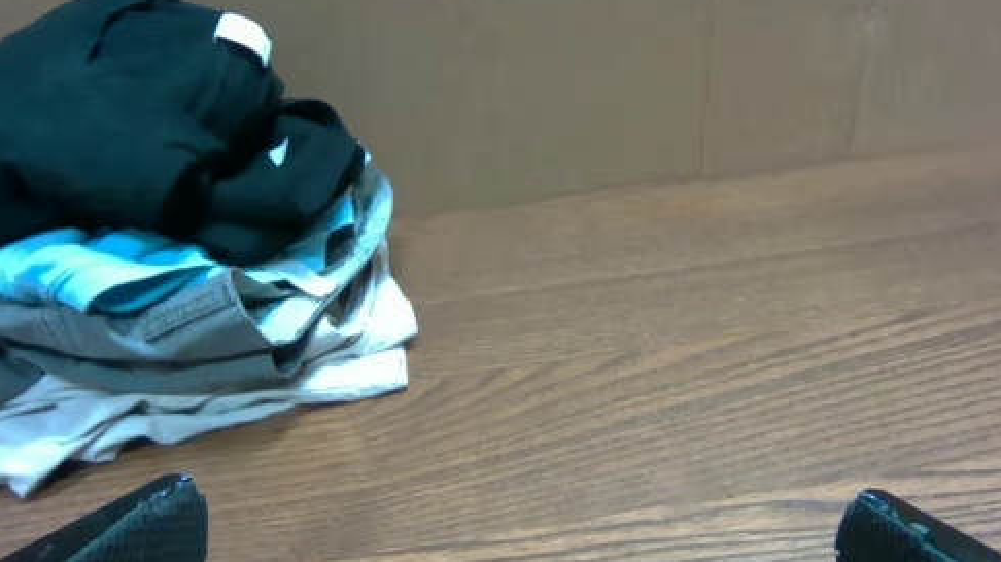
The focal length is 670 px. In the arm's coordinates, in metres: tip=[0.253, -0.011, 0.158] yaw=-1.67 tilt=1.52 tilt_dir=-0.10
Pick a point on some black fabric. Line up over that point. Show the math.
Black fabric: at (110, 122)
Where the gripper would land: below the image
Offset right in the image ≈ -0.206 m
Offset up in the image ≈ 0.256 m
Image right, in the arm's axes = (cos(yaw), sin(yaw)) = (cos(-1.67), sin(-1.67)) = (-0.099, -0.995)
Image up, in the arm's axes = (-sin(yaw), cos(yaw)) = (0.995, -0.099)
Move = offset right × image right + offset up × image up = -0.206 × (-0.099, -0.995) + 0.256 × (0.995, -0.099) = (0.275, 0.180) m
New position = tip + move = (0.253, -0.011) + (0.275, 0.180) = (0.528, 0.169) m
Length of the move = √(0.275² + 0.180²) = 0.329 m
Lined up before the move (within 0.02 m)? 0.329 ≥ 0.02, so no
